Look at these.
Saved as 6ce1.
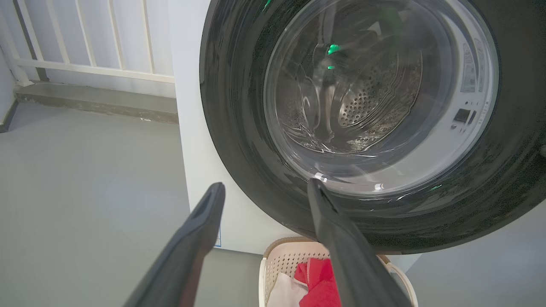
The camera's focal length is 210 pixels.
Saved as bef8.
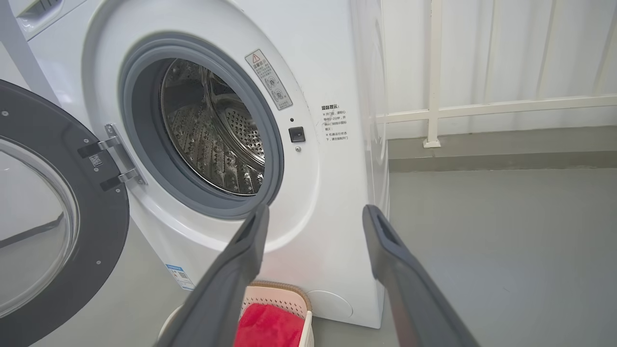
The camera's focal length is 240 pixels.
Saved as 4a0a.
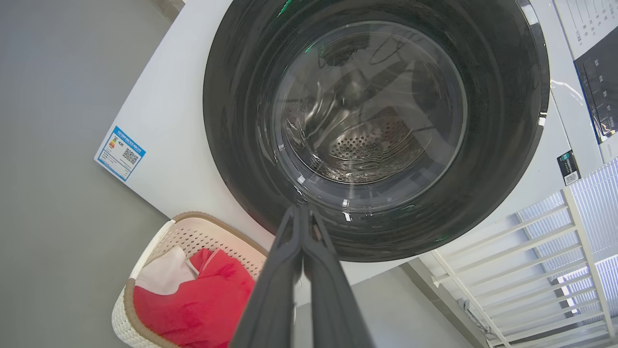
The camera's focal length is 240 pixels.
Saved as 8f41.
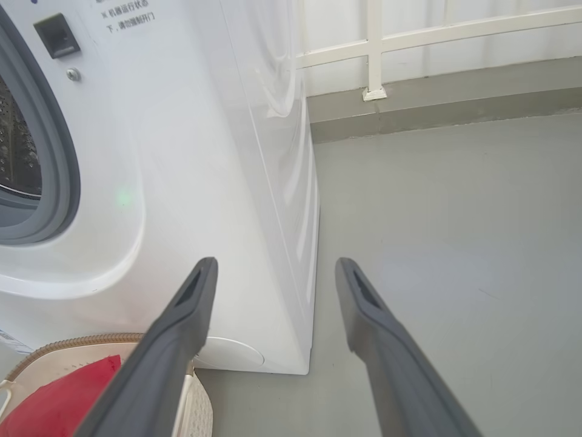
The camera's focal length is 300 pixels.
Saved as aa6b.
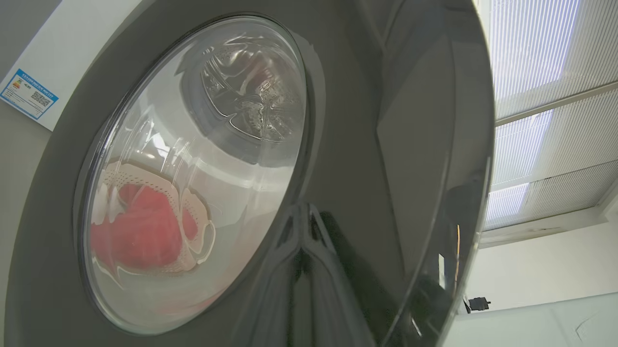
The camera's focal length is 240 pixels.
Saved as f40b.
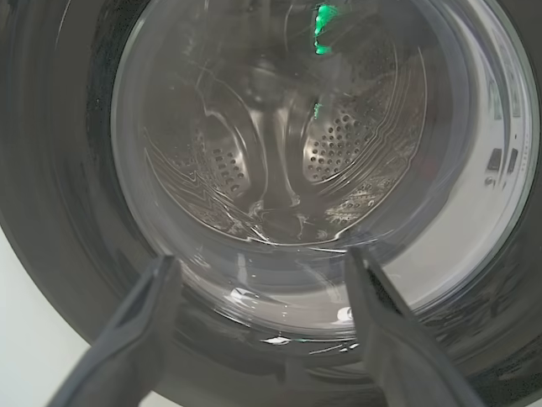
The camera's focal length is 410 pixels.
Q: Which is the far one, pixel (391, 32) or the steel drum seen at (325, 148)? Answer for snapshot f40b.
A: the steel drum seen at (325, 148)
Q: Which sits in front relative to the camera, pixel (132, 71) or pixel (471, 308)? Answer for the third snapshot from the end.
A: pixel (132, 71)
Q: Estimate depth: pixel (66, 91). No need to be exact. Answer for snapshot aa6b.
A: about 394 mm
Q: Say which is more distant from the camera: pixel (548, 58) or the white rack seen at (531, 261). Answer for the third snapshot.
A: the white rack seen at (531, 261)
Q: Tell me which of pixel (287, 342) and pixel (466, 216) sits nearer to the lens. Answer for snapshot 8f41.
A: pixel (287, 342)
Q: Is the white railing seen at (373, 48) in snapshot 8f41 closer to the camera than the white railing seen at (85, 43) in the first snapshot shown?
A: yes
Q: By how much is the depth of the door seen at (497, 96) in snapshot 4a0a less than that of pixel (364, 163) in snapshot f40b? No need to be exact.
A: 88 mm
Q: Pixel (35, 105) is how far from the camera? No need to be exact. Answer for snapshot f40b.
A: about 266 mm
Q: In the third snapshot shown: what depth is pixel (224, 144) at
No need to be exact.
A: about 354 mm
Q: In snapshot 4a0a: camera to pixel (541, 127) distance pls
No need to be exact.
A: about 281 mm
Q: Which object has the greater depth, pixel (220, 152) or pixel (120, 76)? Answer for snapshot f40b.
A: pixel (220, 152)
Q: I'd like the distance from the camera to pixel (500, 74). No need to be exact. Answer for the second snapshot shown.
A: about 835 mm
